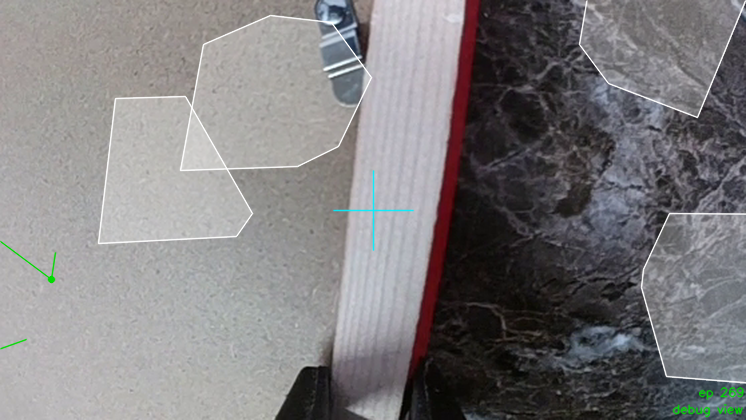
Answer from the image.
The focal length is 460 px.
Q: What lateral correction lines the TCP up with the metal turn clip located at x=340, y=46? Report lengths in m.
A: Left 0.006 metres.
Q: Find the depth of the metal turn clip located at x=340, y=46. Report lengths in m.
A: Roughly 0.089 metres.
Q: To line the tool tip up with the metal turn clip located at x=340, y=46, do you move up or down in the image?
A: Up.
